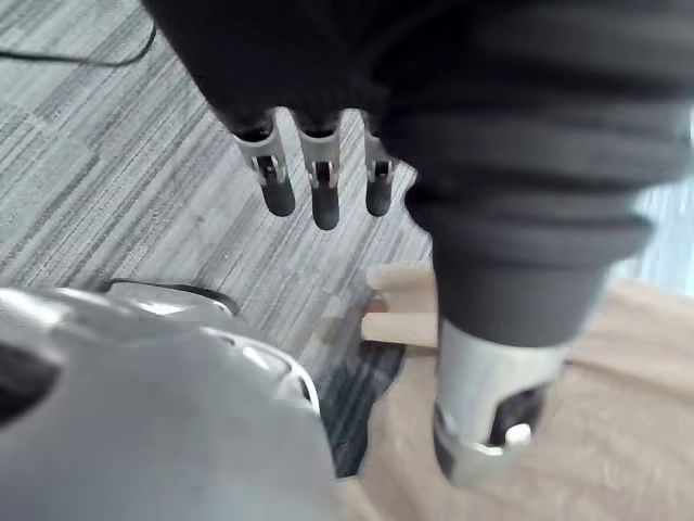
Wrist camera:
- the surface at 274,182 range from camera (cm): 15.1
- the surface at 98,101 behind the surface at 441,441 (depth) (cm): 43.9
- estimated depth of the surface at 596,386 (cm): 25.0
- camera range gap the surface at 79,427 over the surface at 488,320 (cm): 10.1
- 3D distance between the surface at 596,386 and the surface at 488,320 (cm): 25.8
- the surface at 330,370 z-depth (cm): 62.4
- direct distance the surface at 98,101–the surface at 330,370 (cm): 59.9
